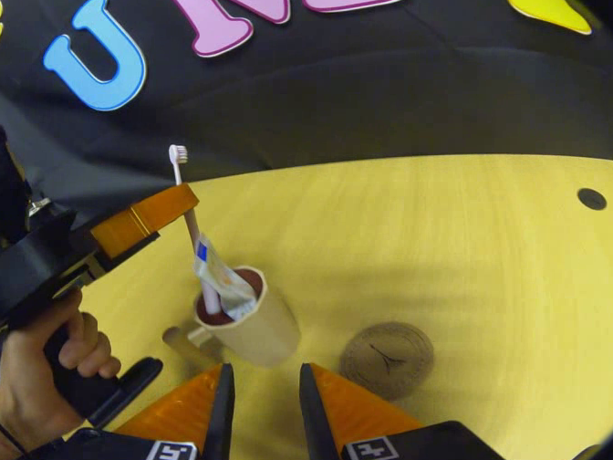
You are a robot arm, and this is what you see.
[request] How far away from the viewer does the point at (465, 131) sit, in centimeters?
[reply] 41.0 cm.
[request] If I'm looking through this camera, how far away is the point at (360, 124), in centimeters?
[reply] 47.8 cm.
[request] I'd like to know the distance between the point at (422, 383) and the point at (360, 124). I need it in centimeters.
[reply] 44.6 cm.
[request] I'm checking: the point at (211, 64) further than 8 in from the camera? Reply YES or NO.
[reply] YES.
